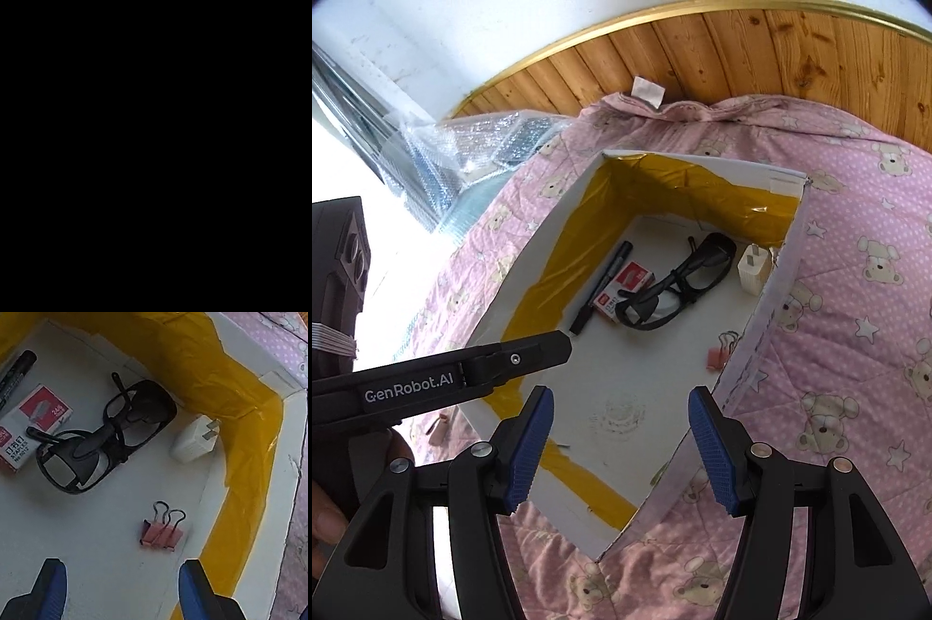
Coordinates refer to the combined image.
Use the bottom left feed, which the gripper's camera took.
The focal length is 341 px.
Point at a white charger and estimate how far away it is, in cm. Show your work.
Location: (196, 441)
Edge pixels: (185, 428), (208, 453)
Size in pixels = sqrt((208 - 185)^2 + (453 - 428)^2) = 34 px
Actual size ≈ 3.1 cm
Depth = focal length * actual size / size in pixels = 341 * 3.1 / 34 = 31.1 cm
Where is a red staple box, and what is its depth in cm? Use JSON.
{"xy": [27, 420], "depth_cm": 25.6}
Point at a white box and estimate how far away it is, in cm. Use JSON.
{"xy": [289, 459], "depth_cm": 22.7}
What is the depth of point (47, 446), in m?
0.251
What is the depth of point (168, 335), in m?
0.267
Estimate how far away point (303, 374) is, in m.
0.427
